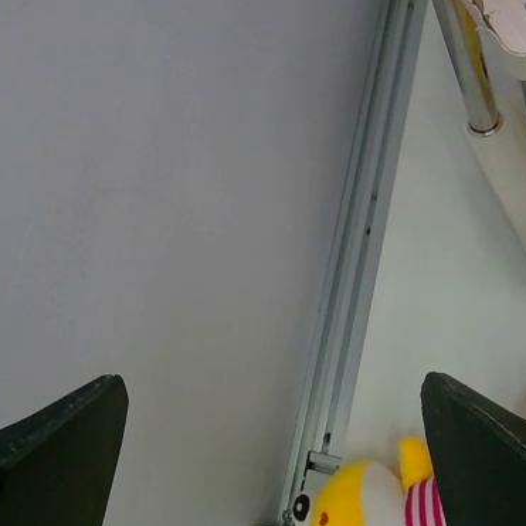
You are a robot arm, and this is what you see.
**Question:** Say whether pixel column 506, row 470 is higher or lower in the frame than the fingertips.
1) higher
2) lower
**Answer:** 2

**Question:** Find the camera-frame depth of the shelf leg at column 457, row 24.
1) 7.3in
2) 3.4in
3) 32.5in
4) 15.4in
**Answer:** 4

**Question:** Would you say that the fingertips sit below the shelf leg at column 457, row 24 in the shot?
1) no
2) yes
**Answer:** 2

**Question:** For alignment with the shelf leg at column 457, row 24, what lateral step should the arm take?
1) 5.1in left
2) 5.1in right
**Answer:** 2

